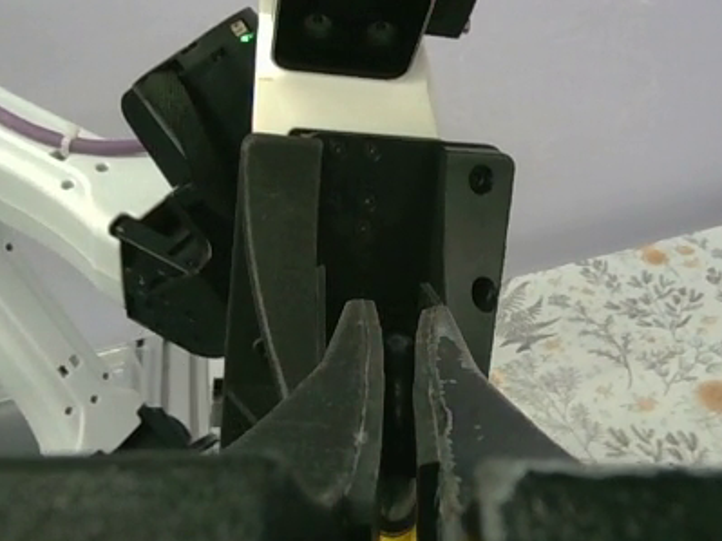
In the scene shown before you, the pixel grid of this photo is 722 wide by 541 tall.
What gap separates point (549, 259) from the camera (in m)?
0.955

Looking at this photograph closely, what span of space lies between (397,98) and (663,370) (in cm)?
59.1

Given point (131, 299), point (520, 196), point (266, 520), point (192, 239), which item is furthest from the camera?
point (520, 196)

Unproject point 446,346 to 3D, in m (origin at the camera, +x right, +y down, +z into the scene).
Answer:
(0.013, 0.011, 0.118)

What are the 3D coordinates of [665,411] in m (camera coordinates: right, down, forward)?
(0.273, 0.126, 0.693)

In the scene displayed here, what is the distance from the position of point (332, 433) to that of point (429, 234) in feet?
0.483

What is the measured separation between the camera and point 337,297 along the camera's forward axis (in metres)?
0.232

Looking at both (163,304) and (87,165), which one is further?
(87,165)

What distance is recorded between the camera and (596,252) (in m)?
0.962

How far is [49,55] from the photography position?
721 mm

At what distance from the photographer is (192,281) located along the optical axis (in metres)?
0.332

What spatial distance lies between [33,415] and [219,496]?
0.553m

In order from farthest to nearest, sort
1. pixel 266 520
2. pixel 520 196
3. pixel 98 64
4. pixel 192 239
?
pixel 520 196 > pixel 98 64 > pixel 192 239 > pixel 266 520

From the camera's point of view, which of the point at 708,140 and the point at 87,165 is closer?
the point at 87,165

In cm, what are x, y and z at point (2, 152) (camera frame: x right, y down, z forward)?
(-17.4, -5.8, 38.9)

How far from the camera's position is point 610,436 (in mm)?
681

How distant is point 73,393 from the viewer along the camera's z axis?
21.13 inches

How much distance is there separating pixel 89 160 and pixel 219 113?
5.04 inches

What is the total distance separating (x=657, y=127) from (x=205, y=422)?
59.3 centimetres

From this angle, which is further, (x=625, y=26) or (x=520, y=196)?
(x=520, y=196)

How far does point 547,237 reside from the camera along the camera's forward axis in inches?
36.93

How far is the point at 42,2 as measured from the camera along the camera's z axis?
0.695 metres
